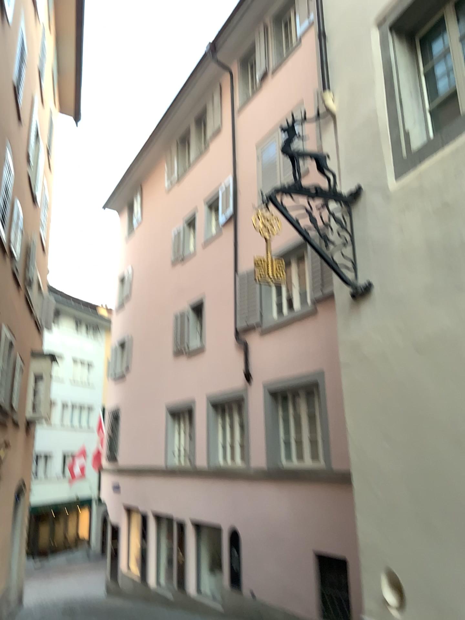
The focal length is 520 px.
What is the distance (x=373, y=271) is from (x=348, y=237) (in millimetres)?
481

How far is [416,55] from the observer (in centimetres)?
428

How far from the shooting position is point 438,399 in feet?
11.6

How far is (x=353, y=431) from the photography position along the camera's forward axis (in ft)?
14.5

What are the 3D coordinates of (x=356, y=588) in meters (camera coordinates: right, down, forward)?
(1.02, 2.34, 4.32)

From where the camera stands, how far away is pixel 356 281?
448 cm

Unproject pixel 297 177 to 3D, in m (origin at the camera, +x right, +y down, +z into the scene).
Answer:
(0.59, -1.20, 4.72)

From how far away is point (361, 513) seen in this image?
4238 mm

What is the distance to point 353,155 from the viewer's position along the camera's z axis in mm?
4660

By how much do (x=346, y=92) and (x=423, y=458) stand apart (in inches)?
129

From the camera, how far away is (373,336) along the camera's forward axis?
4242 millimetres

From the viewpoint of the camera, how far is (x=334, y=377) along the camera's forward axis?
15.6ft

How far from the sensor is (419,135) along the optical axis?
4.09 meters

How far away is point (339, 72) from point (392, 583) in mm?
4398

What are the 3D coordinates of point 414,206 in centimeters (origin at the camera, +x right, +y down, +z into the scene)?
(136, -77, 388)
